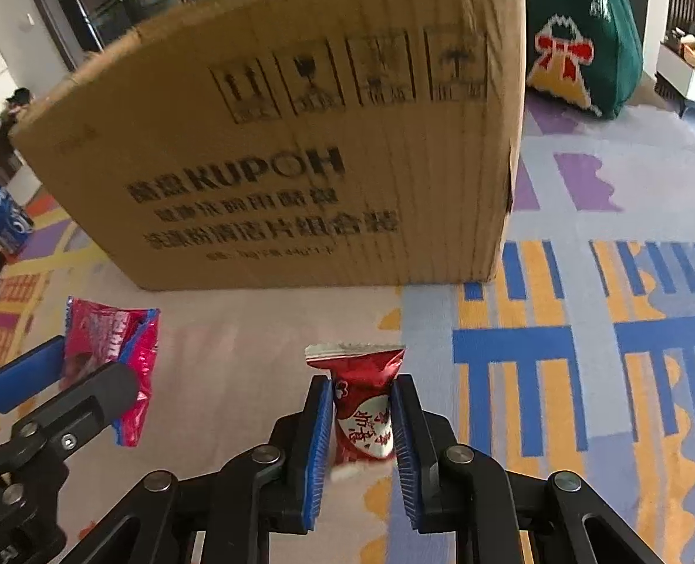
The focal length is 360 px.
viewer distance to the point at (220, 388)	18 cm.
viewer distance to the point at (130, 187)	14 cm.
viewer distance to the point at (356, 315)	19 cm.
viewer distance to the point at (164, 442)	17 cm.
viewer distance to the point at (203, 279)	21 cm.
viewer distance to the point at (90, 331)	12 cm.
